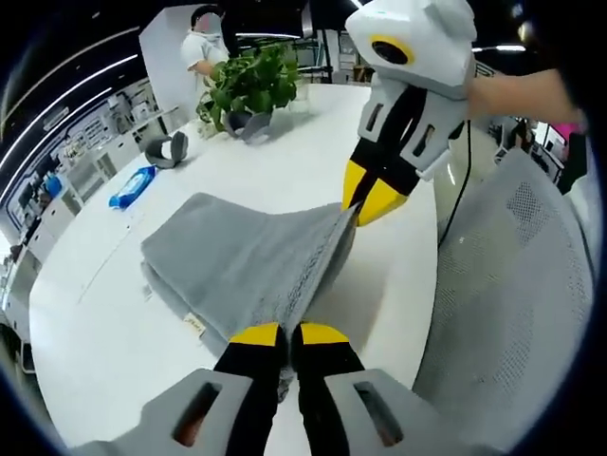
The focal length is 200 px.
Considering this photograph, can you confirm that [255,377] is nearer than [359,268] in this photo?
Yes

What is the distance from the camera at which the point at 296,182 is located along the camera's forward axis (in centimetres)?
37.7

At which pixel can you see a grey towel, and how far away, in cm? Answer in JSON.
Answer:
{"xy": [237, 261], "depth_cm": 25.7}

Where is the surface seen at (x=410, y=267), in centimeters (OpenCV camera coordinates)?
(15.2, 4.8, 23.7)

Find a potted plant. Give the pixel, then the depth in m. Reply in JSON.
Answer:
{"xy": [248, 85], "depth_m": 0.477}

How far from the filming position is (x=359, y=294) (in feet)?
0.73

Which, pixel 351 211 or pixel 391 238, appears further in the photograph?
pixel 391 238

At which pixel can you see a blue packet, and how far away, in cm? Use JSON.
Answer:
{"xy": [132, 186], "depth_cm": 43.9}

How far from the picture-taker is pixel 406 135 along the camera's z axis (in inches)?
4.85

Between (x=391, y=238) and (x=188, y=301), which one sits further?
(x=391, y=238)

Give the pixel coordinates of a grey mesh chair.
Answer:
[521,304]

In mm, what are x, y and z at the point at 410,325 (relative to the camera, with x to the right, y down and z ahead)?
(131, 108, 187)

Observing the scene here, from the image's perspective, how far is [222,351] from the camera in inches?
7.37

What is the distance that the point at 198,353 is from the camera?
0.18 meters

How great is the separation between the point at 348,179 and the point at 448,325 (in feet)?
0.67

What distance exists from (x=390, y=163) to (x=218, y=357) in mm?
254

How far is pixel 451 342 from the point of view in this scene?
150mm

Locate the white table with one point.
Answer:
(104, 323)

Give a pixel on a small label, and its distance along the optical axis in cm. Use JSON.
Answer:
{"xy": [194, 324], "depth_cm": 20.9}

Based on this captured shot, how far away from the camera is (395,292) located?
0.22 metres

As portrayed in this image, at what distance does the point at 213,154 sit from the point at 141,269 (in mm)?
387

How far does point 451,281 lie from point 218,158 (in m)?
0.58

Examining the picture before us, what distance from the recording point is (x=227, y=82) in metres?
0.47
